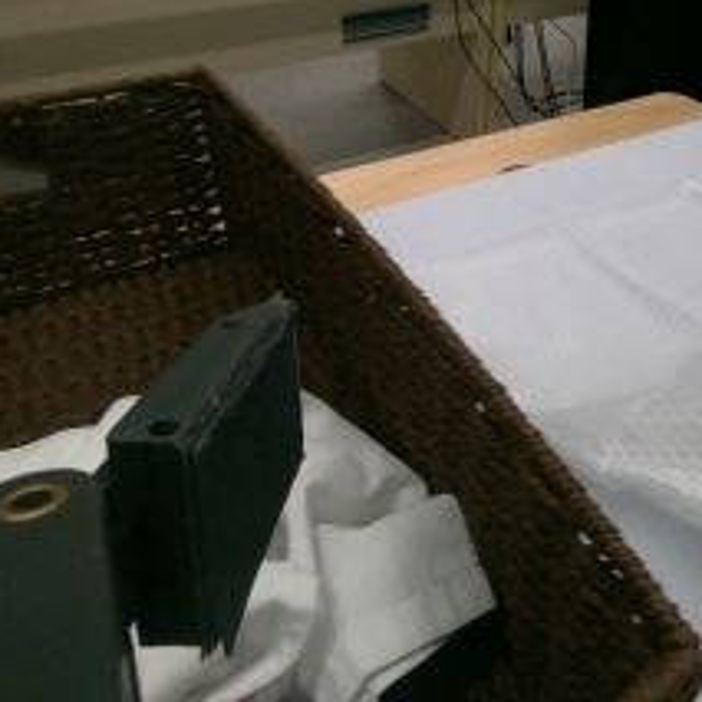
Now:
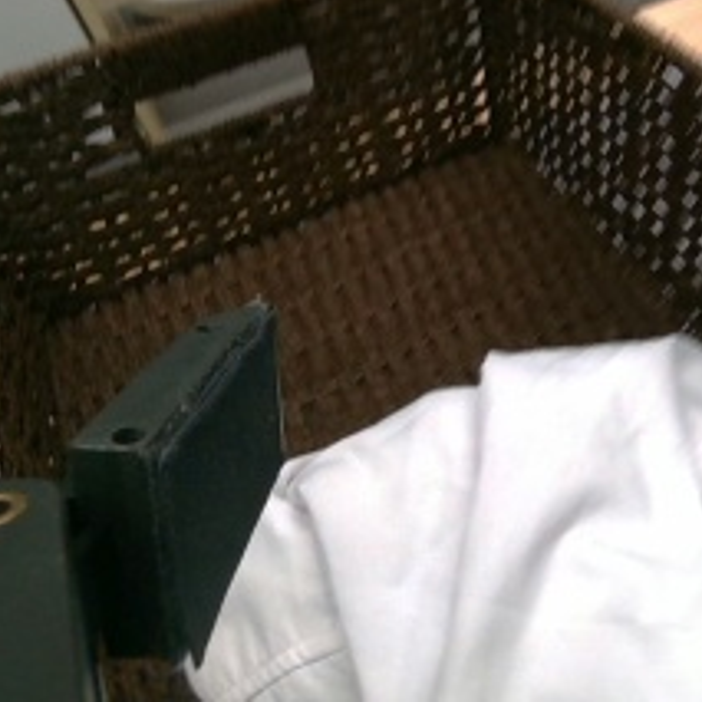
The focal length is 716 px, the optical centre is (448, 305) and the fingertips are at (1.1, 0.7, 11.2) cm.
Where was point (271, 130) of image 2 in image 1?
[4, 218]
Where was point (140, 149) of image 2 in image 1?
out of view
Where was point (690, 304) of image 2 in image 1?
[341, 375]
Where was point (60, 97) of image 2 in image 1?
out of view
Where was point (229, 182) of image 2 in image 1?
out of view
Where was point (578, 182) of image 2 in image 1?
[277, 280]
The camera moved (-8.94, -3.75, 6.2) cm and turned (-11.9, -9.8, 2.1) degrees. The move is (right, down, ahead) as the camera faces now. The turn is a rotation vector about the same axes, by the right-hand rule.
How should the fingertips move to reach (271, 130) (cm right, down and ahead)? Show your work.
In image 1: (4, 218)
Lens distortion: small
Corrected for the turn = (4, 218) rotated by (11.9, 9.8, -2.1) degrees = (139, 89)
Parallax in x = 139 - 271 = -132 px
Pixels from centre = 139 - 448 = -309 px
Depth = (focal length * move right - pixels from centre * move ahead) / parallax = (716 * (-8.94) - (-309) * 6.2) / (-132) = (-6401.04 - (-1915.8)) / (-132) = -4485.24 / (-132) = 34.0 cm
Right of the camera = (x - centre x) * depth / focal length = (271 - 448) * 34.0 / 716 = -8.4 cm
Down from the camera = (y - centre y) * depth / focal length = (130 - 305) * 34.0 / 716 = -8.3 cm
Offset = (right, down, depth) - fingertips = (-8.4, -8.3, 34.0) - (1.1, 0.7, 11.2) = (-9.5, -9.0, 22.8) cm
Would closing now pinch that exact spot? no
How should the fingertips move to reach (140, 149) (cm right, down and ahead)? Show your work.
In image 1: out of view, so can't triangulate
Depth: about 30.6 cm
Right of the camera = (x - centre x) * depth / focal length = (140 - 448) * 30.6 / 716 = -13.2 cm
Down from the camera = (y - centre y) * depth / focal length = (149 - 305) * 30.6 / 716 = -6.7 cm
Offset = (right, down, depth) - fingertips = (-13.2, -6.7, 30.6) - (1.1, 0.7, 11.2) = (-14.3, -7.4, 19.4) cm
Would closing now pinch that exact spot? no
